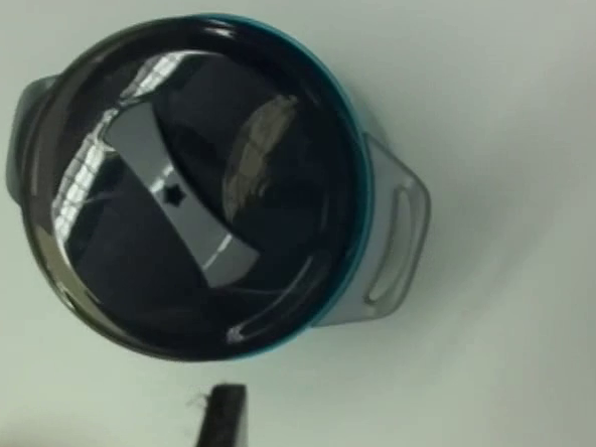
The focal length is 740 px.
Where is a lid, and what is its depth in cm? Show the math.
Position in the image: (196, 162)
Endpoints: (189, 359), (200, 17)
Apparent size = √((200 - 189)² + (359 - 17)²) = 342 px
Physical size ≈ 10.9 cm
Depth = focal length · physical size / apparent size = 740 · 10.9 / 342 = 23.6 cm
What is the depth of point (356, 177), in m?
0.225
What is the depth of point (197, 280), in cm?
24.0
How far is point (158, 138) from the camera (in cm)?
22.8
